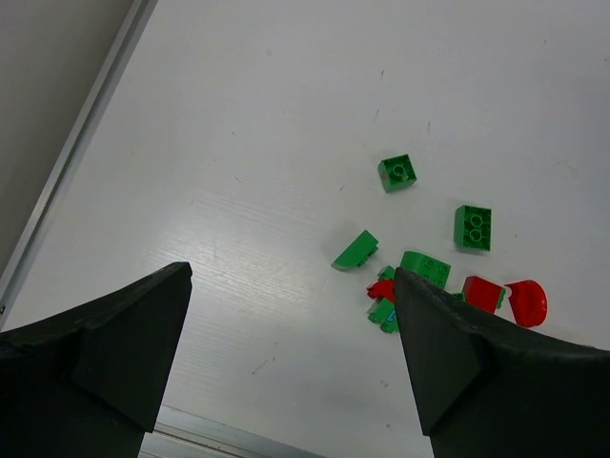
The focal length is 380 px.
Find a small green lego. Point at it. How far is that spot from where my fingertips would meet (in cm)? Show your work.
Where the fingertips would meet: pixel (289, 274), depth ~ 14.9 cm
Small green lego: pixel (433, 269), depth ~ 39.0 cm
Ahead = object depth - fingertip depth = 39.0 - 14.9 = 24.1 cm
Right of the fingertips ~ 14.0 cm
Down from the fingertips ~ 2.2 cm
Straight-line distance = sqrt(ahead**2 + right**2 + down**2) = sqrt(24.1**2 + 14.0**2 + 2.2**2) = 28.0 cm
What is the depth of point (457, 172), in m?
0.43
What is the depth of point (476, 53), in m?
0.47
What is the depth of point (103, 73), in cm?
45.7
